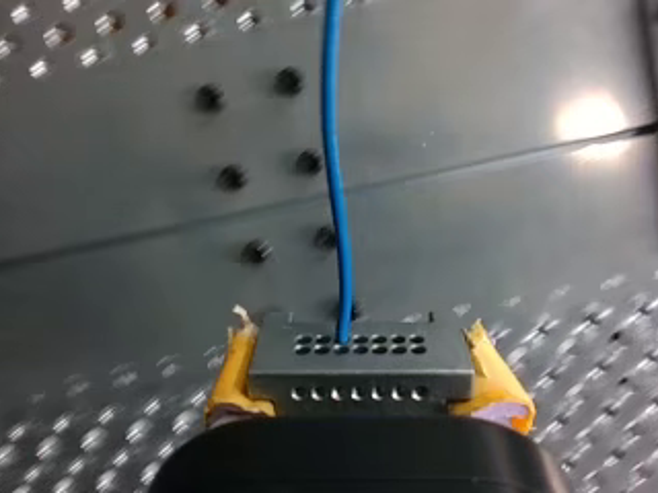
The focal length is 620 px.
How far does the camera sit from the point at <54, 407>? 25.9 cm.
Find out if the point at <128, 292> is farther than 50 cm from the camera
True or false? False.
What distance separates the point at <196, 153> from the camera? 23.7 cm.
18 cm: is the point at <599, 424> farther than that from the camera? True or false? True.
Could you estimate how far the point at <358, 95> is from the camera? 23.0 cm.
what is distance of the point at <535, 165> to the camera 23.1 cm.
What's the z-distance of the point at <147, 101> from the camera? 23.5 cm.
